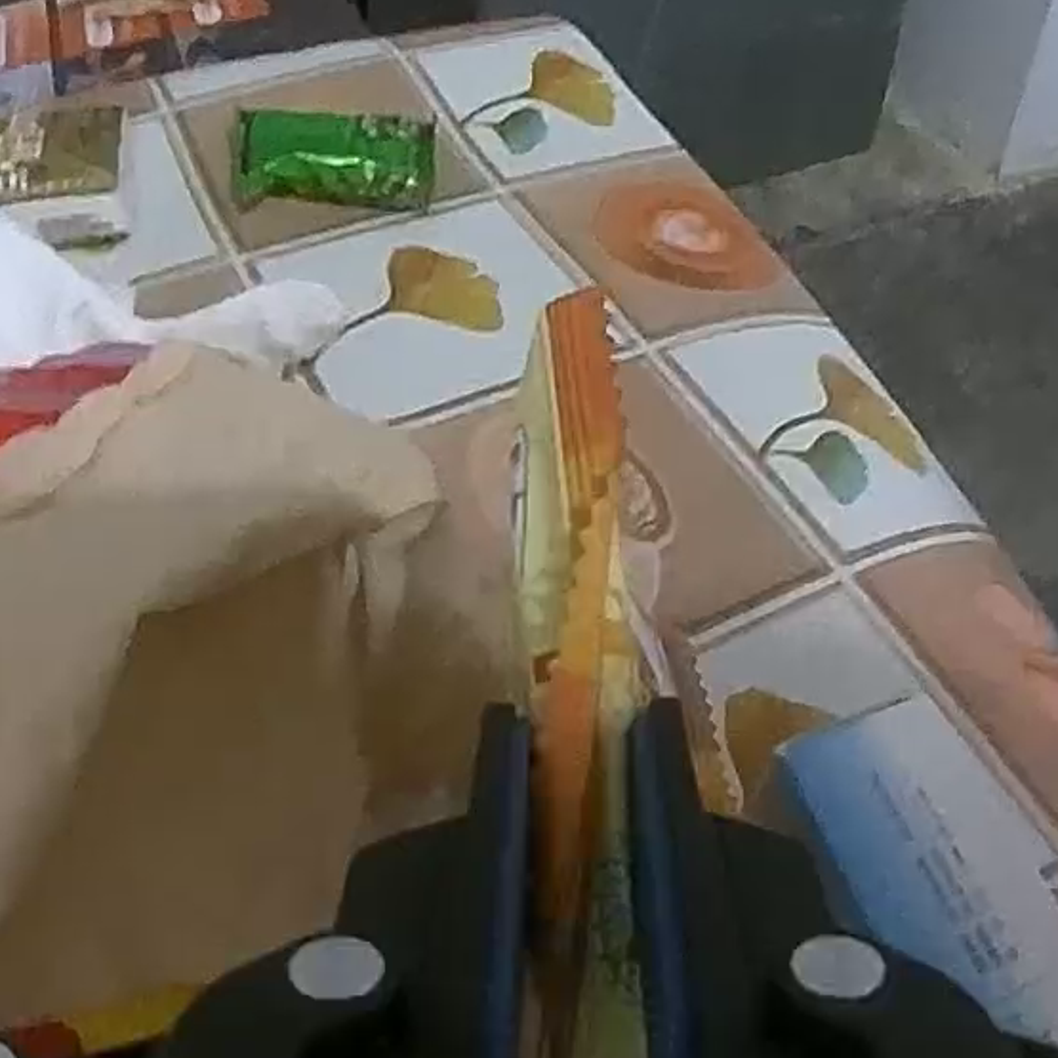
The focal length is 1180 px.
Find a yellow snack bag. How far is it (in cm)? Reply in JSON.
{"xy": [576, 498], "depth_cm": 13.5}
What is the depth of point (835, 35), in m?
1.182
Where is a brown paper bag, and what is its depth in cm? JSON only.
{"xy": [122, 651], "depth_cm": 14.6}
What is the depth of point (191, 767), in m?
0.160
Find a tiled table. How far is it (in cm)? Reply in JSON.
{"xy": [753, 401], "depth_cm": 34.2}
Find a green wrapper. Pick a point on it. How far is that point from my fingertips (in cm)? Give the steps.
Where the fingertips would meet: pixel (557, 769), depth ≈ 13.1 cm
Green wrapper: pixel (332, 157), depth ≈ 39.3 cm
Ahead = object depth - fingertip depth = 39.3 - 13.1 = 26.2 cm
Right of the fingertips ≈ -7.8 cm
Down from the fingertips ≈ -14.0 cm
Straight-line distance = √(ahead² + right² + down²) = √(26.2² + (-7.8)² + (-14.0)²) = 30.7 cm
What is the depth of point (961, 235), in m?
1.252
